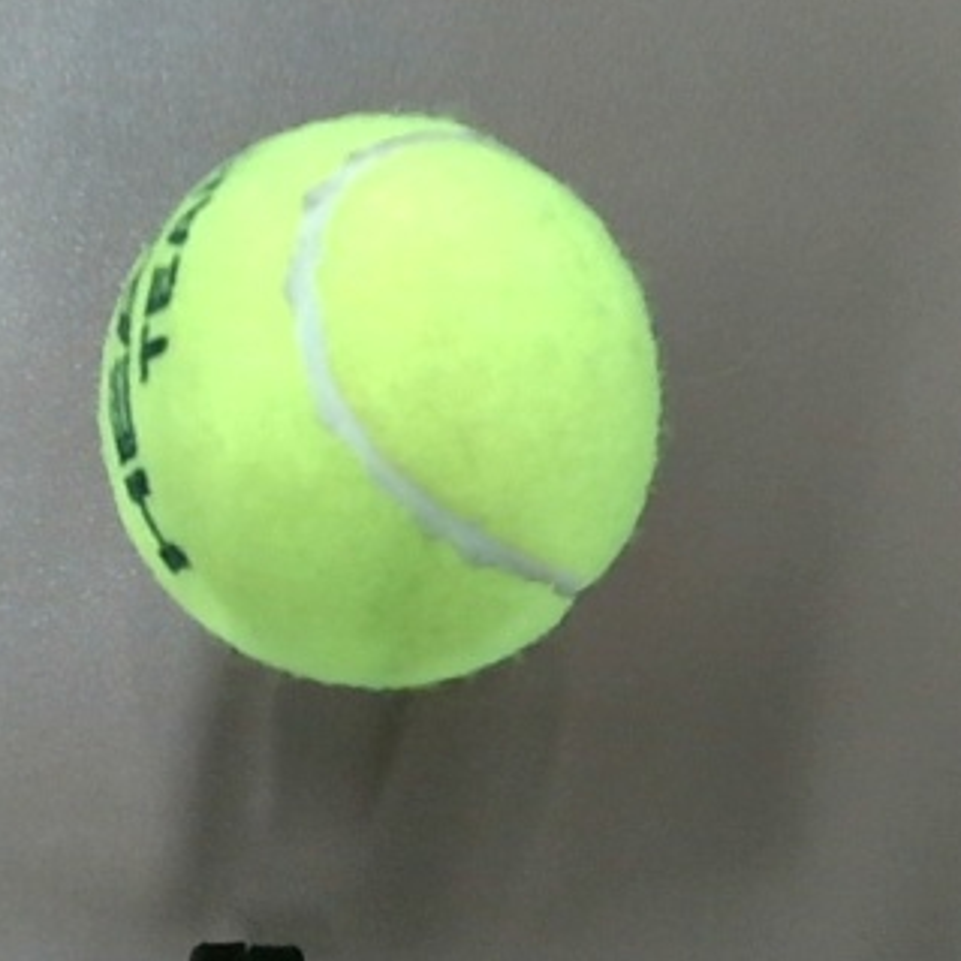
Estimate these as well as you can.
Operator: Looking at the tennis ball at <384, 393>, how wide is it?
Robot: Maybe 6.2 cm.
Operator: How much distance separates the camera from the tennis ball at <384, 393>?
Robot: Somewhere near 11.5 cm.
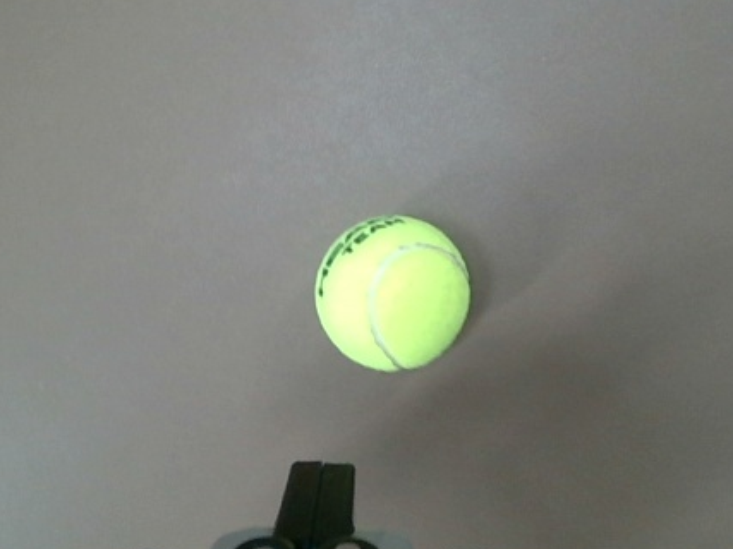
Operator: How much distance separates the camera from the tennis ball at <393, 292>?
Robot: Somewhere near 26.3 cm.
